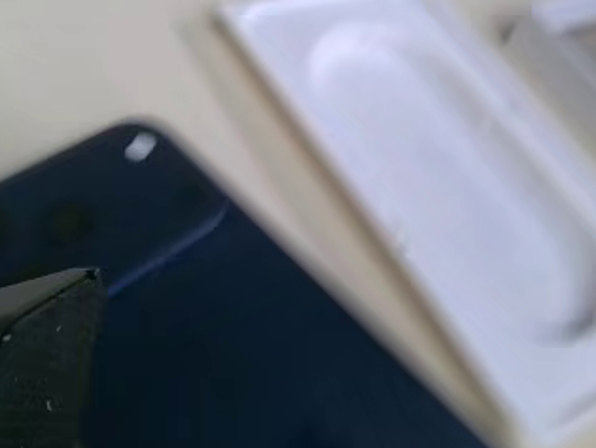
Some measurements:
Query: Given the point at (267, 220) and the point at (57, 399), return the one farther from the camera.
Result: the point at (267, 220)
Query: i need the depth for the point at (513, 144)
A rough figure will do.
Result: about 246 mm
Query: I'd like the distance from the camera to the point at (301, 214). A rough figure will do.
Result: about 204 mm
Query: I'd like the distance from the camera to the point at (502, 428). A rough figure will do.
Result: about 186 mm
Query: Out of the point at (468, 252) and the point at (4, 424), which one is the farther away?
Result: the point at (468, 252)
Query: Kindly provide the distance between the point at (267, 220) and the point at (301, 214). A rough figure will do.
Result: about 10 mm
